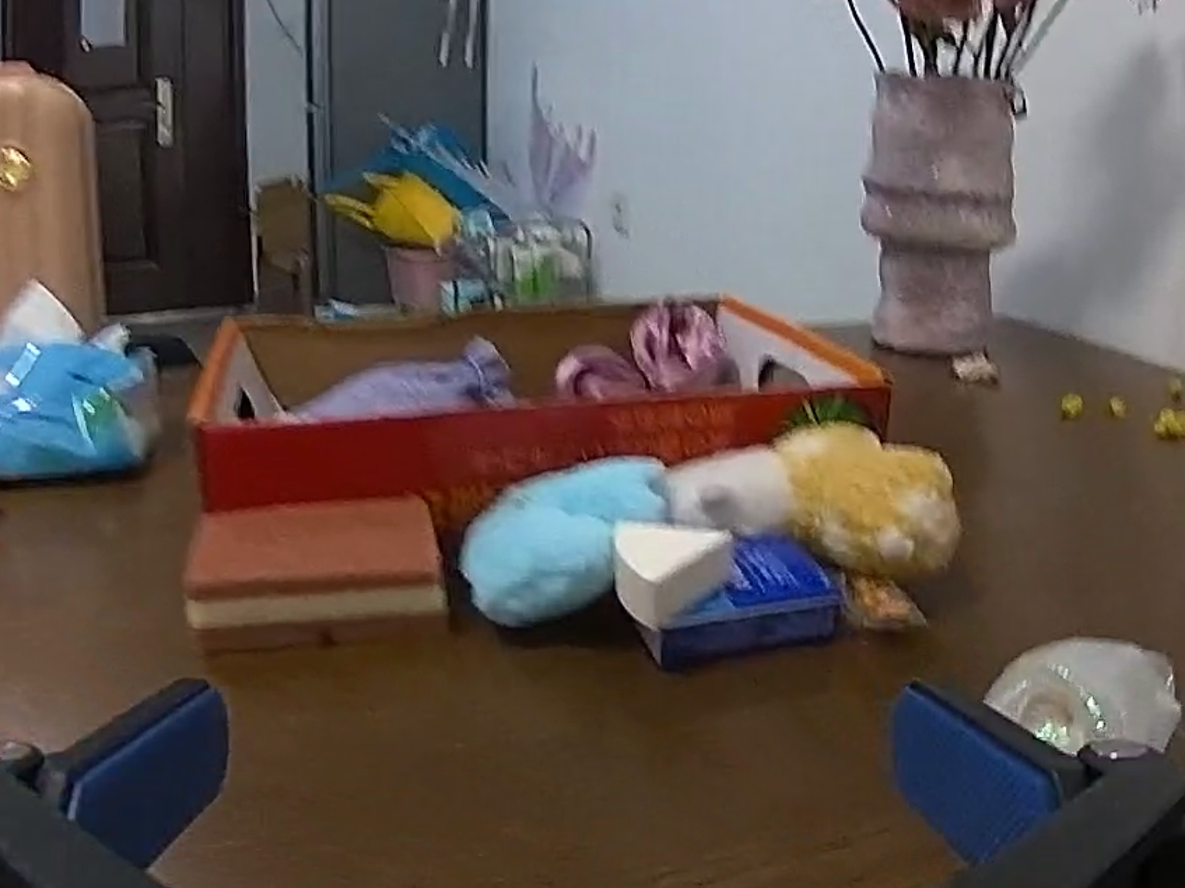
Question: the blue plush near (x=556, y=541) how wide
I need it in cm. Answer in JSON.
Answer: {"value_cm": 8.0}

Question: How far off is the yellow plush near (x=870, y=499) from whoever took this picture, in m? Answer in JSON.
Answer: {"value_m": 0.398}

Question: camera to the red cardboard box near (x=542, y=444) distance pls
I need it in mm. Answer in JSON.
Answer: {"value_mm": 453}

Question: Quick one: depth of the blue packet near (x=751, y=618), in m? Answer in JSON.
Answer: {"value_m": 0.371}

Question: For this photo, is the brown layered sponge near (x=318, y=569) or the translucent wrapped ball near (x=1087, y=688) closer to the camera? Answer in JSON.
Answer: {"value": "translucent wrapped ball"}

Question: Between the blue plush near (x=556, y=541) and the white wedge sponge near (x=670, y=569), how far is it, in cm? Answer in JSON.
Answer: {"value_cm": 4.8}

